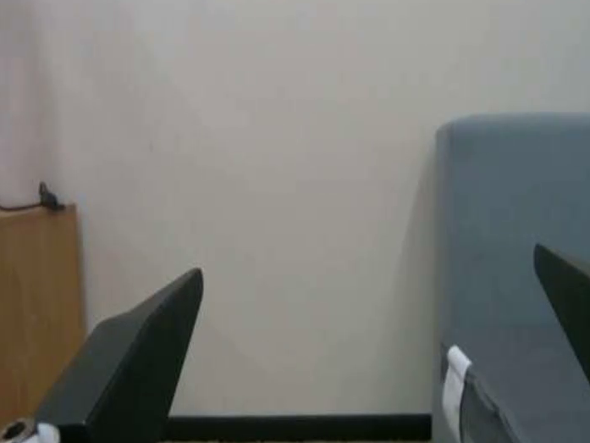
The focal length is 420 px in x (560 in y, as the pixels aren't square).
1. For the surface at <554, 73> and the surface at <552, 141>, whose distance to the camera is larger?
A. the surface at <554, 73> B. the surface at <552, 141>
A.
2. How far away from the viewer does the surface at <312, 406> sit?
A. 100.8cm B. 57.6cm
A.
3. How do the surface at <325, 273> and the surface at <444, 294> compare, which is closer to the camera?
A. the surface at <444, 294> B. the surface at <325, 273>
A.
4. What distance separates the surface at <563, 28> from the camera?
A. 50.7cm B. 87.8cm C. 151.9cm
B.
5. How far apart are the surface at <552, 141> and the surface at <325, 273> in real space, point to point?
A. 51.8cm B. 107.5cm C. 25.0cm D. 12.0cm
A.
